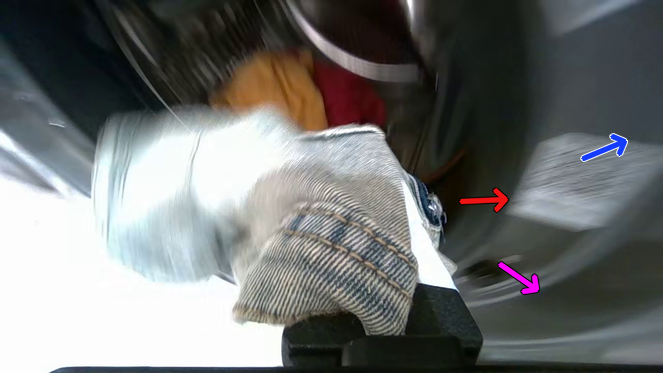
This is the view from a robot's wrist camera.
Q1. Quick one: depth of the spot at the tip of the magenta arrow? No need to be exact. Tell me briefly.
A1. Roughly 22 centimeters from the viewpoint.

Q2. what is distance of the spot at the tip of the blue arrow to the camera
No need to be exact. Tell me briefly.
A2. About 13 centimeters.

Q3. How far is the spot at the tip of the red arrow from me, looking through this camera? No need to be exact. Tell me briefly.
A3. I'd say 19 centimeters.

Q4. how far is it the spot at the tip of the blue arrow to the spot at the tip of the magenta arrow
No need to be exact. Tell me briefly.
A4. They're about 12 centimeters apart.

